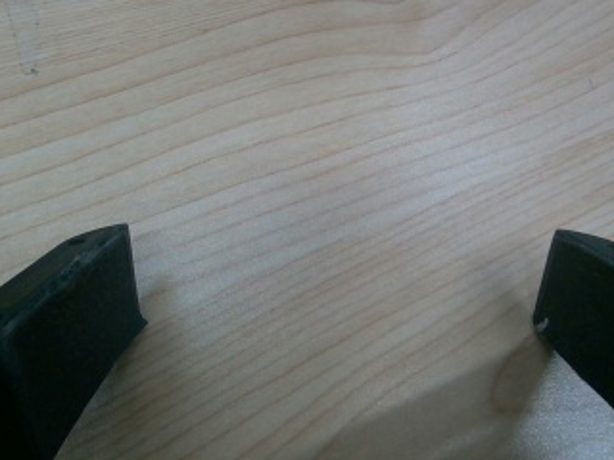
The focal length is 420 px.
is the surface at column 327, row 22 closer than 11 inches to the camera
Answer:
yes
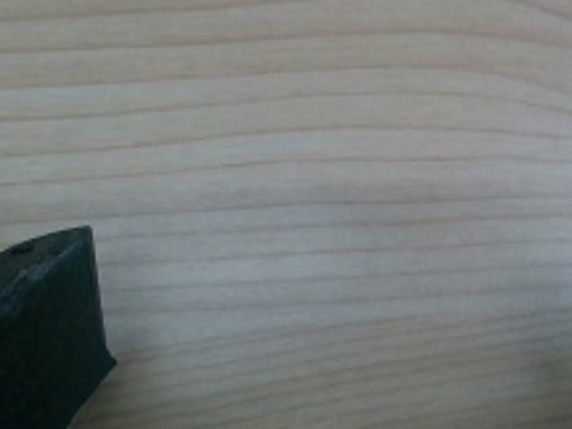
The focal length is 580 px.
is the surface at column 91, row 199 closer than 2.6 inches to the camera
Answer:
no
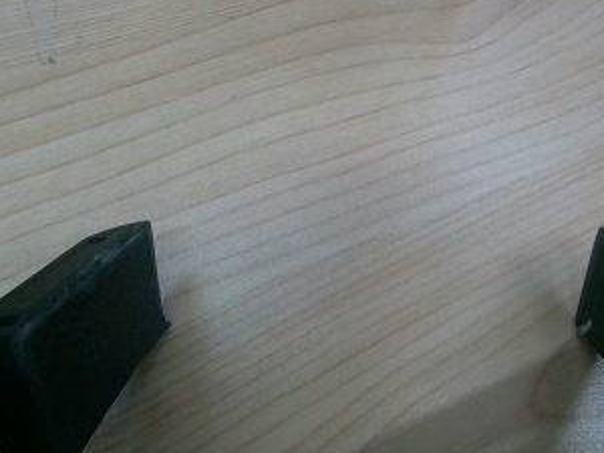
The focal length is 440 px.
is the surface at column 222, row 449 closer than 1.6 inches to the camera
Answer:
no
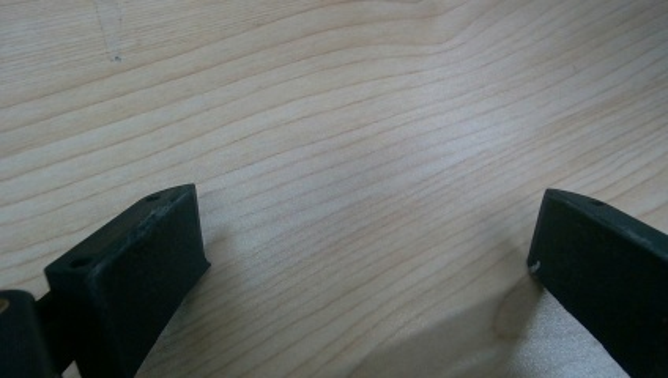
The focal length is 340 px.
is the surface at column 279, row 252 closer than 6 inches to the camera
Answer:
yes
